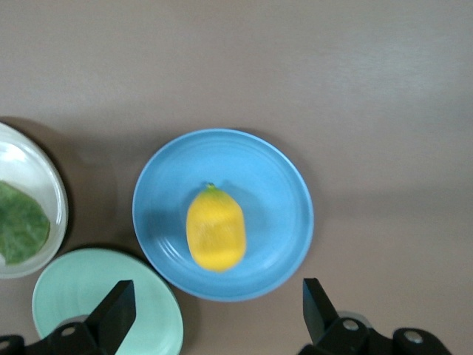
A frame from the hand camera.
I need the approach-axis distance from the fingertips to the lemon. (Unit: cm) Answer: 11.5 centimeters.
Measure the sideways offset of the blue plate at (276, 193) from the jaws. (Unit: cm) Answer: 5.4 centimeters to the right.
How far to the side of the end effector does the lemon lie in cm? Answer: 1.0 centimeters to the left.
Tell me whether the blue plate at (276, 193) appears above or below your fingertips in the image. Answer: Above.
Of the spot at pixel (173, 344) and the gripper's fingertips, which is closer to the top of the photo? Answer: The gripper's fingertips.
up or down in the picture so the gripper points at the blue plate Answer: Up.
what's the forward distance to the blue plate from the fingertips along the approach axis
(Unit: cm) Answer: 15.2 centimeters.
